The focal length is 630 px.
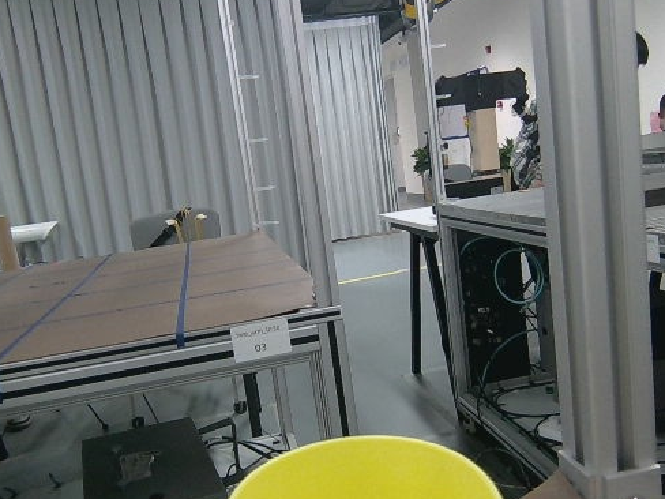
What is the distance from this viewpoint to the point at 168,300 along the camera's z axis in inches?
43.97

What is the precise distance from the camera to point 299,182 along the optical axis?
2.942 ft

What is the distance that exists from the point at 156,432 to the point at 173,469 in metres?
0.241

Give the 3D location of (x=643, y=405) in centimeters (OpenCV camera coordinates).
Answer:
(13.8, 6.9, 28.1)

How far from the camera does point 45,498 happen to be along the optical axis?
200.3 centimetres

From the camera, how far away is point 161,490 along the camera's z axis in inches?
54.88

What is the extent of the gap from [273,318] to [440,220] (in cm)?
137.7

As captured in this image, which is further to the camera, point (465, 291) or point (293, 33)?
point (465, 291)

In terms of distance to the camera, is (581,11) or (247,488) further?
(581,11)

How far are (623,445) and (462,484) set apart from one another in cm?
15.1

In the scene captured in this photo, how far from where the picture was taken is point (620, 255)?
0.896 feet

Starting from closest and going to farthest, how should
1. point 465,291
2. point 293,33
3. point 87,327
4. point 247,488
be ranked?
point 247,488
point 293,33
point 87,327
point 465,291

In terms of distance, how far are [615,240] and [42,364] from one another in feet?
2.557

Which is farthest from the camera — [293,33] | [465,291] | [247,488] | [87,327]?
[465,291]

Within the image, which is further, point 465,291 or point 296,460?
point 465,291

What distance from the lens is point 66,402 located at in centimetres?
86.2

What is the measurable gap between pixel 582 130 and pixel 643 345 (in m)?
0.099

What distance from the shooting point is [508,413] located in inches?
80.86

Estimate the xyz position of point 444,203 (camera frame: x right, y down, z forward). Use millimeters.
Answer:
(377, -153, 2136)

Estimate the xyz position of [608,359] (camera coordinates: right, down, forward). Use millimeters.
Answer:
(121, 48, 277)

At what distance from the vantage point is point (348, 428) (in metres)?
0.929

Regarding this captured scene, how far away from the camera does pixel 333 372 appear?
91.6cm

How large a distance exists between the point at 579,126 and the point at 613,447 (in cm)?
14.2
